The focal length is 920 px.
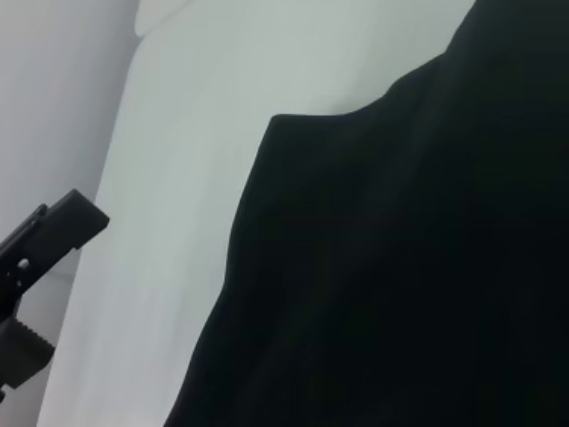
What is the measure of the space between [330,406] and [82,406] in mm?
407

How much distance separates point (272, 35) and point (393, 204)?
0.288 meters

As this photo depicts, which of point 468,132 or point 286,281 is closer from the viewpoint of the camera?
point 468,132

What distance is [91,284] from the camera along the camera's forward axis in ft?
2.390

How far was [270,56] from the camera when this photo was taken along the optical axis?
0.547 m

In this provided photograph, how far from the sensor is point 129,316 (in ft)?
2.082

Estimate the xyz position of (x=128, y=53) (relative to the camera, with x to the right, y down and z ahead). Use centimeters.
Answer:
(-14.9, -15.2, 87.0)

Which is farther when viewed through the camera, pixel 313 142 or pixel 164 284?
pixel 164 284

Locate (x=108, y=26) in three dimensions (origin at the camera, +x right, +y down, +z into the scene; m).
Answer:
(-0.166, -0.177, 0.865)

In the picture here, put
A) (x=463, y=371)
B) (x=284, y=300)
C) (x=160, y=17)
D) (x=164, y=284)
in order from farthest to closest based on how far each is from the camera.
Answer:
(x=160, y=17), (x=164, y=284), (x=284, y=300), (x=463, y=371)

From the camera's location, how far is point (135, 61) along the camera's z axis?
31.61 inches

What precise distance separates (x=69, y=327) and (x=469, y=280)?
0.546 meters

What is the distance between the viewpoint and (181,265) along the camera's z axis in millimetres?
577

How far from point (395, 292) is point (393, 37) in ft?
0.605

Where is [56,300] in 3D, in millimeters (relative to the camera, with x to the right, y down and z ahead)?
(-204, 77, 834)

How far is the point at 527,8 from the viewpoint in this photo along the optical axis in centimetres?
26.8

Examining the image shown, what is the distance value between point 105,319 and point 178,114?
158 millimetres

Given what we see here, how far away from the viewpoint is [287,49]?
531mm

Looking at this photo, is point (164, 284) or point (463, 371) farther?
point (164, 284)

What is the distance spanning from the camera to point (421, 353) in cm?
26.8

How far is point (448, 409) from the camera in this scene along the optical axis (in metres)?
0.254

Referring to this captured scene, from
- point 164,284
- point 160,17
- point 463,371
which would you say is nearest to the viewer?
point 463,371

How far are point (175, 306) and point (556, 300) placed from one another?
35.9cm
